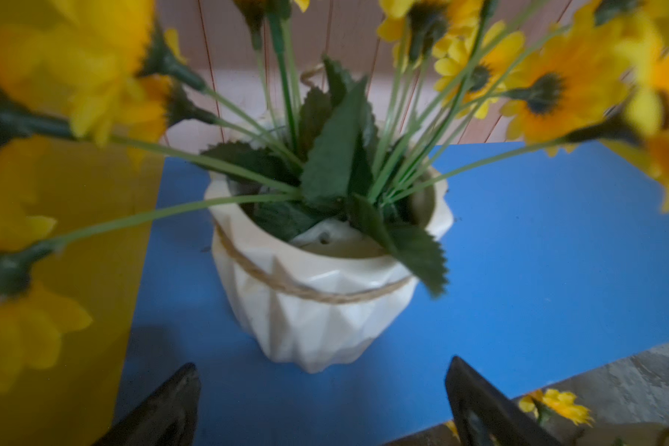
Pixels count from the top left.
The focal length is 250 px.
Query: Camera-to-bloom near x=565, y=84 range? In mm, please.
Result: Around 86 millimeters.
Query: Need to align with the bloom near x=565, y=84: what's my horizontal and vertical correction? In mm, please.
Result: 83 millimeters to the right and 91 millimeters up.
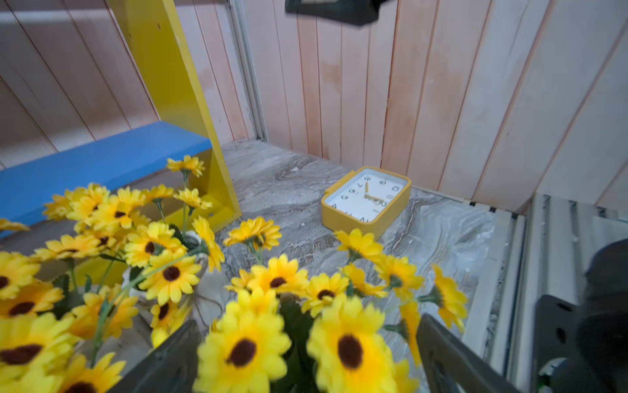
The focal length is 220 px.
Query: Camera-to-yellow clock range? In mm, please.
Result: Around 358 millimeters.
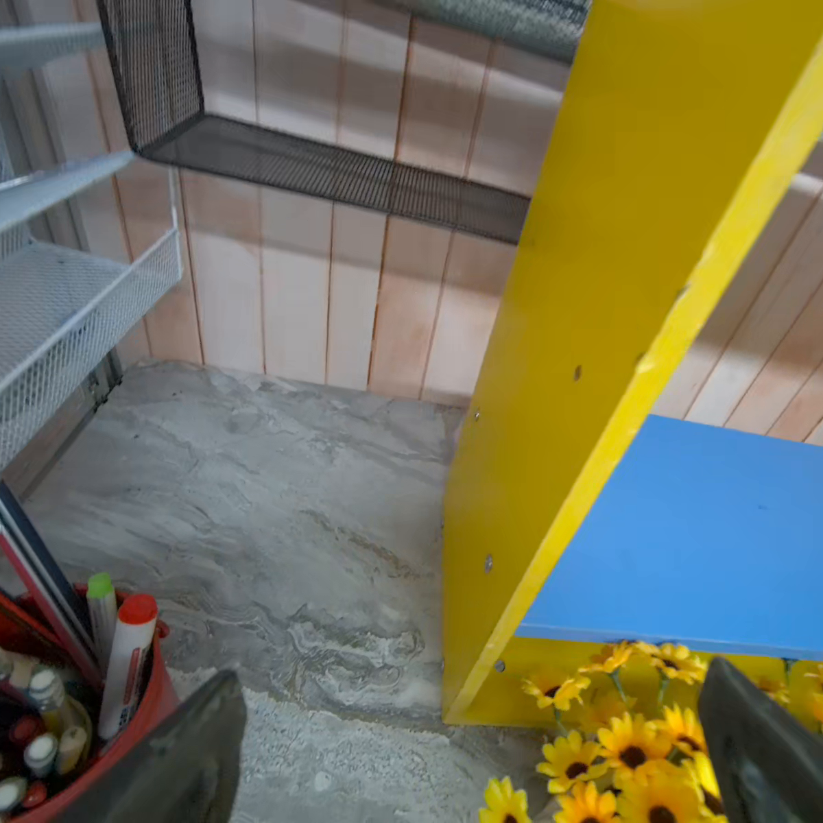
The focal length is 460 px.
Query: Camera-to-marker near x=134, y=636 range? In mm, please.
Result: Around 210 millimeters.
